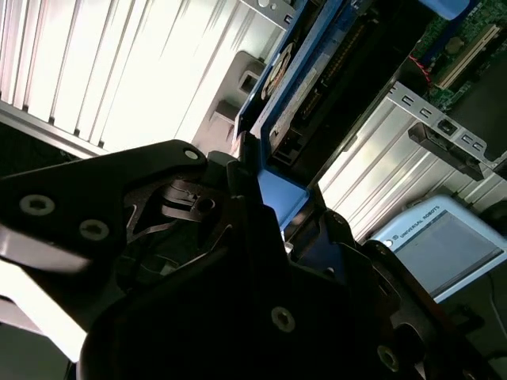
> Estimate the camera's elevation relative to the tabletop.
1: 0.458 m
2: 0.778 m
1
